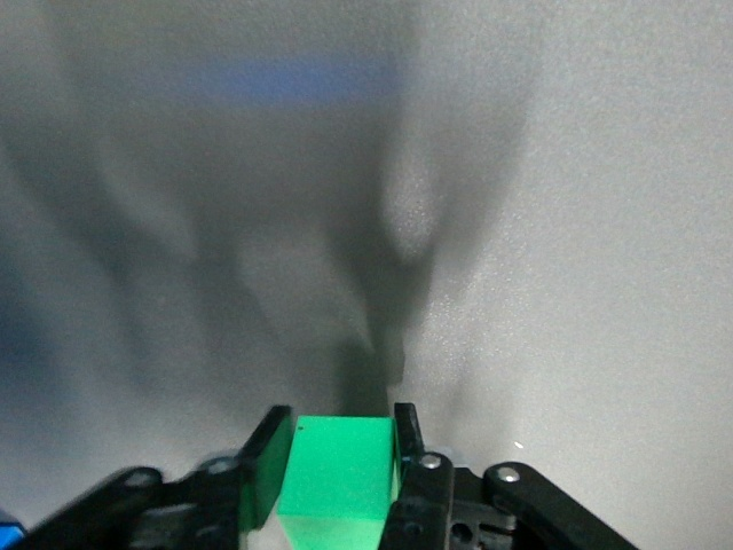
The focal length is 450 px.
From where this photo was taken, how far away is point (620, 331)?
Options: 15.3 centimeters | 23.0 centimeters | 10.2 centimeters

15.3 centimeters

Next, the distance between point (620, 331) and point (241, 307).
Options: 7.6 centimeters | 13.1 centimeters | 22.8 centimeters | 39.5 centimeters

13.1 centimeters

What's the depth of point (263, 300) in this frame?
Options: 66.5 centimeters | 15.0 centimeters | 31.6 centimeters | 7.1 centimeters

15.0 centimeters

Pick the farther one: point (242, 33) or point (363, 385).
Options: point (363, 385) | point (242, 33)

point (363, 385)

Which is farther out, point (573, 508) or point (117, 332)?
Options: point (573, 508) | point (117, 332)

point (117, 332)

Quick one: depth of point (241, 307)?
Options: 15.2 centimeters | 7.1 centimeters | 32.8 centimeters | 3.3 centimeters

15.2 centimeters

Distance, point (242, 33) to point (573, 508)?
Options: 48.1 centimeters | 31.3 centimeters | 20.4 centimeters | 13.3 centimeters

13.3 centimeters

